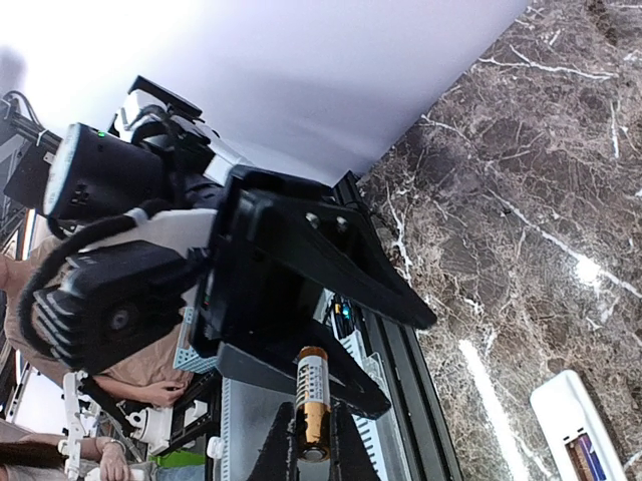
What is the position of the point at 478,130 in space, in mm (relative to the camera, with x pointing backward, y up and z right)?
(-460, 167, 253)

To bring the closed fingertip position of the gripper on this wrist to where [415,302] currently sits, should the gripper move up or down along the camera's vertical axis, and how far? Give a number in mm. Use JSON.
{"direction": "up", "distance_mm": 29}

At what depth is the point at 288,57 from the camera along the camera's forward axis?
0.555 metres

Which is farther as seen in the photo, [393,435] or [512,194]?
[512,194]

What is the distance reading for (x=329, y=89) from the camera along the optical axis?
0.601 metres

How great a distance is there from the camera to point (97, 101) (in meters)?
0.549

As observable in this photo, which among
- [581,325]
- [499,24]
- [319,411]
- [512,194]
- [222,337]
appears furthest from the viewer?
[499,24]

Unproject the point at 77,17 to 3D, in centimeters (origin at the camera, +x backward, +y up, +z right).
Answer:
(-42.8, 40.5, -42.3)

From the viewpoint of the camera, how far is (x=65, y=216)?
153 mm

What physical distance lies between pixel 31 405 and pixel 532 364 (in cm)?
337.6

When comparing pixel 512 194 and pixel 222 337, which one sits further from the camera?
pixel 512 194

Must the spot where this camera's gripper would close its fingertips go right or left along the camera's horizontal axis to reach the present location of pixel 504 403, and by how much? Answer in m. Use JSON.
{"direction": "right", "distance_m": 0.184}

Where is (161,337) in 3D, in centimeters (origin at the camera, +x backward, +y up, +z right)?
(-12.0, -3.7, -5.8)

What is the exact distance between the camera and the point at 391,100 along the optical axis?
2.046 ft

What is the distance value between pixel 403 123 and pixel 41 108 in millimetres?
763

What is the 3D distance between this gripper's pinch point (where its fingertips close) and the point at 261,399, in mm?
557

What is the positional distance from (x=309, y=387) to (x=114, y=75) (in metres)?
0.667

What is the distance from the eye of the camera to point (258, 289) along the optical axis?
0.155m

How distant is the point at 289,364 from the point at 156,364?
0.884m

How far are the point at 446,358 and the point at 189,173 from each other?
1.050 feet

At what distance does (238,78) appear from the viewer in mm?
570

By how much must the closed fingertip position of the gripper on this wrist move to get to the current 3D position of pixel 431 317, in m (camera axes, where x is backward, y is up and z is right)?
(-0.029, 0.023, 0.045)

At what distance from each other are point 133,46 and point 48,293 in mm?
604

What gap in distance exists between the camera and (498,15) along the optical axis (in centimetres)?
49.6

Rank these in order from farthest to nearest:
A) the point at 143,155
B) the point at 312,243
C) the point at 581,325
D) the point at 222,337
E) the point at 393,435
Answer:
the point at 393,435 > the point at 581,325 > the point at 143,155 > the point at 222,337 > the point at 312,243

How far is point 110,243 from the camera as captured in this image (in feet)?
0.350
